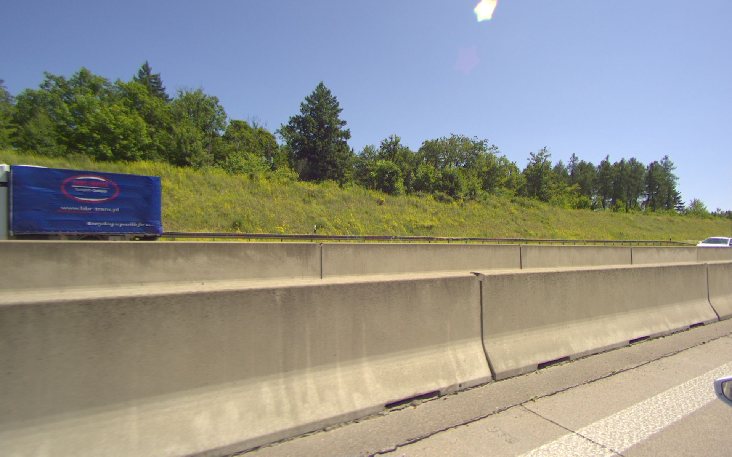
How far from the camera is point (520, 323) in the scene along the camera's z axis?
13.8 ft

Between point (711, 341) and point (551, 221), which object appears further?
point (551, 221)

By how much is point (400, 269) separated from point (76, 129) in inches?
1214

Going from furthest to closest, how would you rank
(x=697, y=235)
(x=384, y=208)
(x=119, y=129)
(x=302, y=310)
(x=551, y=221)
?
(x=697, y=235) > (x=551, y=221) > (x=384, y=208) > (x=119, y=129) > (x=302, y=310)

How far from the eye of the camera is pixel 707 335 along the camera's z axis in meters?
5.89

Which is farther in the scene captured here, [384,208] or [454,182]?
[454,182]

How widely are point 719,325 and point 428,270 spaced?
17.1 ft

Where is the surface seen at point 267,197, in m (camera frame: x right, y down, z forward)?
(-8.48, -2.68, 31.34)

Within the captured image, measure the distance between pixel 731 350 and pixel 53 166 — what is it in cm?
3323

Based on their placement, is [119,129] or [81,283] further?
[119,129]

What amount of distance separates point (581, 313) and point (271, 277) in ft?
16.1

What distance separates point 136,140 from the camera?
29583mm

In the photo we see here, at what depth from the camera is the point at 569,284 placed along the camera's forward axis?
4.69m

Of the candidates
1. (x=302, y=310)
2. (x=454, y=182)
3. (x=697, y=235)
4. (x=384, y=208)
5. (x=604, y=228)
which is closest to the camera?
(x=302, y=310)

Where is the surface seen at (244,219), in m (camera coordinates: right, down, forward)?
(-8.80, -0.81, 26.64)

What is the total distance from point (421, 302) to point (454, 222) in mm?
37050

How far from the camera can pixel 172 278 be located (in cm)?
593

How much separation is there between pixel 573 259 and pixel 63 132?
35.1 meters

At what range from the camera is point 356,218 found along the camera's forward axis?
33388mm

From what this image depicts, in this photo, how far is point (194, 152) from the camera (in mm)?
31873

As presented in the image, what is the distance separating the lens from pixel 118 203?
1373 centimetres

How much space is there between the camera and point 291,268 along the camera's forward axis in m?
6.97

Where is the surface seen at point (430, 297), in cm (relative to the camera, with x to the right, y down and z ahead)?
(57, 60, 349)
